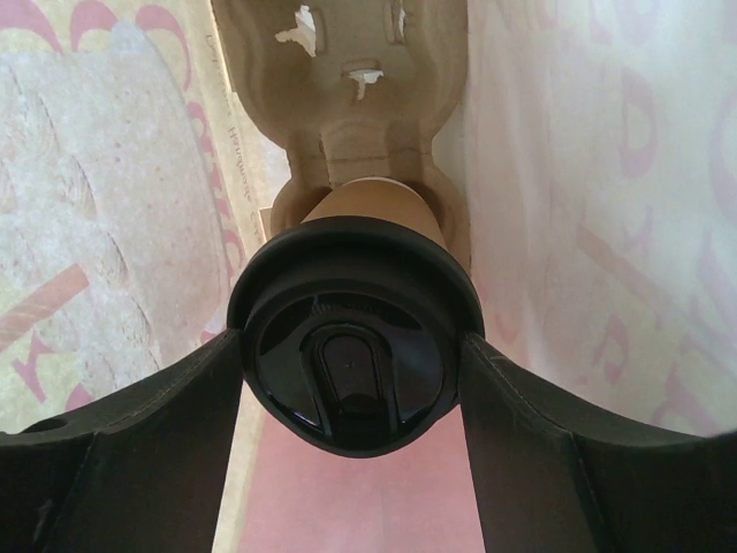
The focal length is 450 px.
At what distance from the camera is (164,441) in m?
0.083

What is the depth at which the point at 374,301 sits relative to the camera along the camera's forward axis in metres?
0.132

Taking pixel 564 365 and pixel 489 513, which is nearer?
pixel 489 513

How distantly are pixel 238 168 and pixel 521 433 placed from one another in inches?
6.89

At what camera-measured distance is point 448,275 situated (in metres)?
0.138

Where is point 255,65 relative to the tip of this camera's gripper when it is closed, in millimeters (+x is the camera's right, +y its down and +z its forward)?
(-41, -107, 34)

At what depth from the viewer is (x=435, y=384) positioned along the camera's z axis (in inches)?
5.70

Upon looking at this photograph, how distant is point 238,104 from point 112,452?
0.170 metres

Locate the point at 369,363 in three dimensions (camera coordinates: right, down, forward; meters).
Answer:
(-0.001, 0.026, 0.144)

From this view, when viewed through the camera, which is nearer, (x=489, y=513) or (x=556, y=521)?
(x=556, y=521)

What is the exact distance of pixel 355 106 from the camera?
0.212 meters

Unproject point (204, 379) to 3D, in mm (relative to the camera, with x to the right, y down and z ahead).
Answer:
(-39, 23, 104)

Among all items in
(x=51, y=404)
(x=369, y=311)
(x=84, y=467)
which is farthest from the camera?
(x=51, y=404)

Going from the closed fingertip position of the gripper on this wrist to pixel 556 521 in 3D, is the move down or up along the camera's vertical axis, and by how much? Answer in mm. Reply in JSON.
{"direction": "down", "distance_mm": 17}

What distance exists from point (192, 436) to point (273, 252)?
61mm

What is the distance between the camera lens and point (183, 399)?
9.3cm

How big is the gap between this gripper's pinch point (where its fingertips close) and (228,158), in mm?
108

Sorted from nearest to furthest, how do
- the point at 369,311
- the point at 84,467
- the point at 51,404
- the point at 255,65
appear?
the point at 84,467
the point at 369,311
the point at 51,404
the point at 255,65

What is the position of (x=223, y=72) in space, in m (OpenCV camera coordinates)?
(-0.062, -0.089, 0.189)

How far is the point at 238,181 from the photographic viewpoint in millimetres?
211

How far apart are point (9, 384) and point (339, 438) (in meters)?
0.113

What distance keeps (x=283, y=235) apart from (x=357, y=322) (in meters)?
0.035

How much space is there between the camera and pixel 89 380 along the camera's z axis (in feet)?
0.565

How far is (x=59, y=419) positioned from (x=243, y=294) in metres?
0.073

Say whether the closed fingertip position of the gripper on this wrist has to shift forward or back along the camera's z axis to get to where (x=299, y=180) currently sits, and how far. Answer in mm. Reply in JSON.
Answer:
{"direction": "forward", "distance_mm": 72}

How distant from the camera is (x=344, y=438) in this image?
0.154 meters

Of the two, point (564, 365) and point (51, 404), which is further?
point (564, 365)
